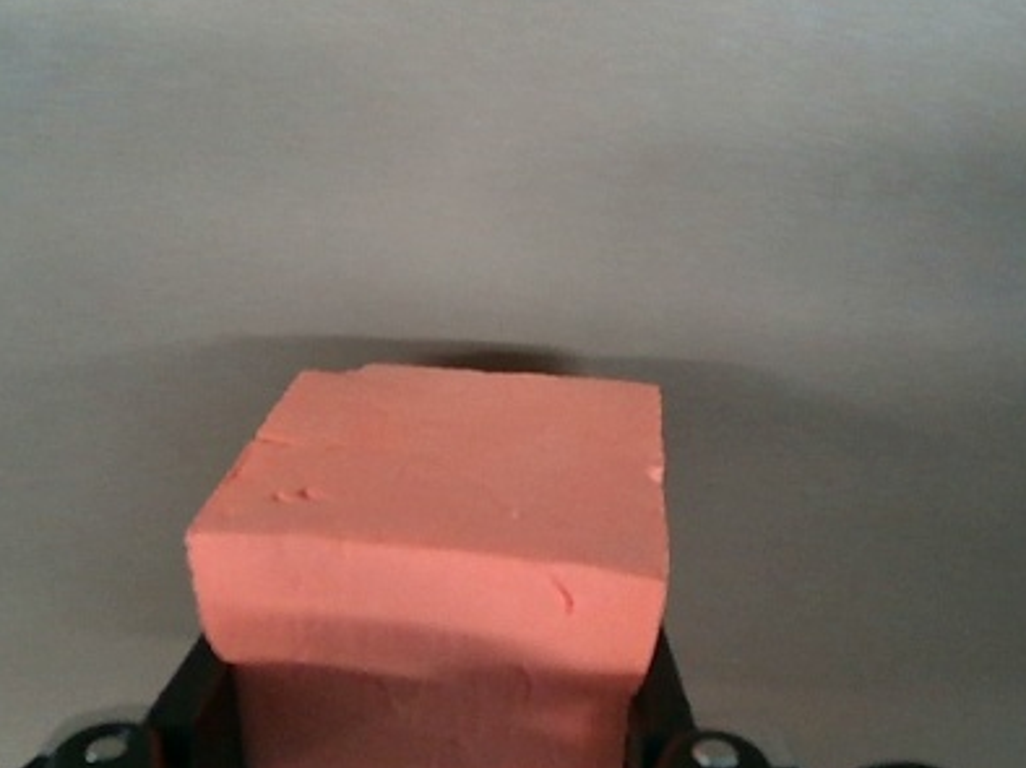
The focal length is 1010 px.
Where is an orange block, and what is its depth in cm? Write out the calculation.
Pixel: (430, 545)
Edge pixels: (199, 610), (650, 655)
Size in the image = √((650 − 199)² + (655 − 610)²) = 453 px
Real size ≈ 5.9 cm
Depth = focal length × real size / size in the image = 1010 × 5.9 / 453 = 13.2 cm
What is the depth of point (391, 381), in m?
0.175
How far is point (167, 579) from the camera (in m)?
0.218
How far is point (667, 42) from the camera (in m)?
0.192
